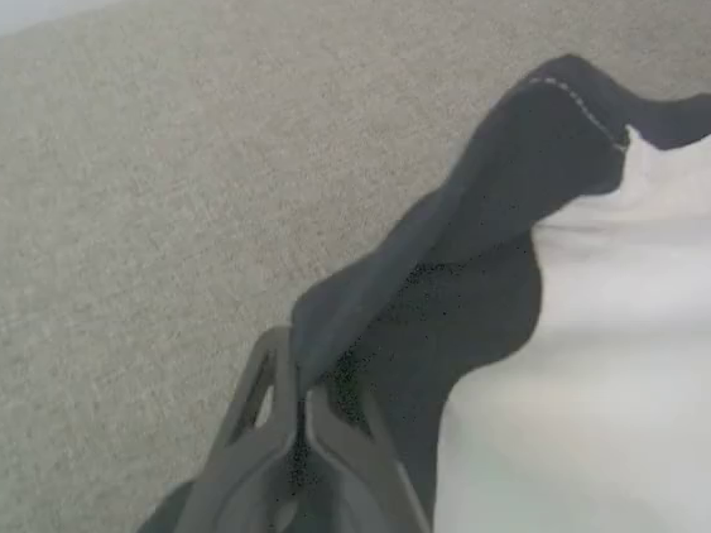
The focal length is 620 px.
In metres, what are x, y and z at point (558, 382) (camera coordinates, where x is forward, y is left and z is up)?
(0.178, -0.057, -0.033)

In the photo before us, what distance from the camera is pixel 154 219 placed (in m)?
0.207

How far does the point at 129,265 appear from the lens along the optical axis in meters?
0.196

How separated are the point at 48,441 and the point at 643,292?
17.3cm

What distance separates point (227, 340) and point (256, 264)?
2.8 centimetres

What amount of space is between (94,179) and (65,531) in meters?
0.118

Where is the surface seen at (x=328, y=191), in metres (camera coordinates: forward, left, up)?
(0.218, 0.010, 0.026)

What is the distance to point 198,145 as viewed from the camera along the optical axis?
22.8 centimetres

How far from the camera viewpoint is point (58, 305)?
186 millimetres

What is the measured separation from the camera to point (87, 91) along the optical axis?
9.72 inches

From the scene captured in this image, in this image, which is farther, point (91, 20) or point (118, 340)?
point (91, 20)

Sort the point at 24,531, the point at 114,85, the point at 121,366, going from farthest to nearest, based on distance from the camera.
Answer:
the point at 114,85, the point at 121,366, the point at 24,531

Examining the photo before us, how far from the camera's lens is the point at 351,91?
0.822ft

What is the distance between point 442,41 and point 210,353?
175 millimetres

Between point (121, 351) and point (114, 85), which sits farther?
point (114, 85)

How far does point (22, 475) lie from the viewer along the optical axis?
0.518ft

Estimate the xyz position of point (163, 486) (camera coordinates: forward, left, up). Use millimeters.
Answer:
(159, 50, -57)

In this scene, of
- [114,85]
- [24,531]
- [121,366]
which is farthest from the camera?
[114,85]

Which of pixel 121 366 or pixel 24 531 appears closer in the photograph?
pixel 24 531

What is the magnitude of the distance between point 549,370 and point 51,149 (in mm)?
189

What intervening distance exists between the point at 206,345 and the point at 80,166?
91mm

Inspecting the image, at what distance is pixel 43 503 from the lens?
155 mm

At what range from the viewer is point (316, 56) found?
264 millimetres
